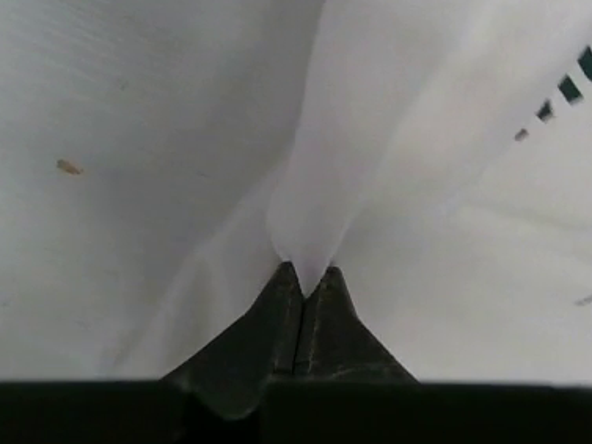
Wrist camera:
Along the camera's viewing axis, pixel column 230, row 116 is 16.3 cm out.
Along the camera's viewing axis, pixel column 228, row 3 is 14.7 cm out.
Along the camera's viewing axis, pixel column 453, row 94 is 15.7 cm out.
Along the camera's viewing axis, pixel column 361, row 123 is 16.2 cm out.
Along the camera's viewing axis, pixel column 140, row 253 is 18.6 cm out.
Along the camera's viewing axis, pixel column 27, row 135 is 16.5 cm out.
